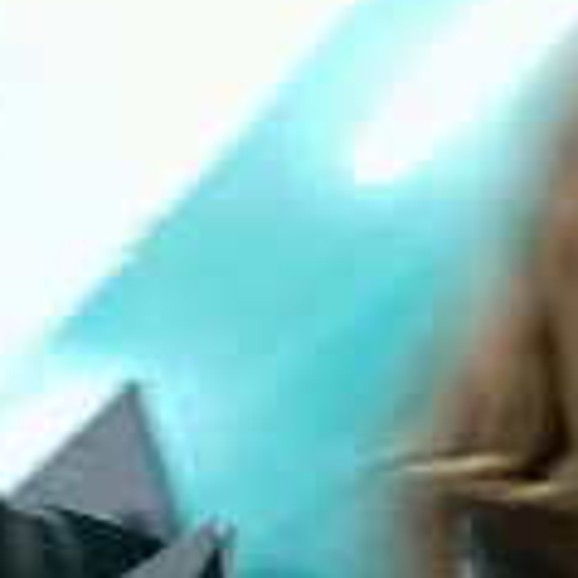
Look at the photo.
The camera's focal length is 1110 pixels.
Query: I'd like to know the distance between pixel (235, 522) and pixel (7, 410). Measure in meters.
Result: roughly 0.258 meters
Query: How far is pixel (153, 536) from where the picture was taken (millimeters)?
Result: Roughly 600 millimeters from the viewpoint.
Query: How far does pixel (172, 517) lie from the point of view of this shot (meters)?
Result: I'd estimate 0.596 meters.
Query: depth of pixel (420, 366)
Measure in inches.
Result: Close to 20.2 inches.
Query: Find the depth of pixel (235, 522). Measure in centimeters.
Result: 56.0 centimeters, roughly.
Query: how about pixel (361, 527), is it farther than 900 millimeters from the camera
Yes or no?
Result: No
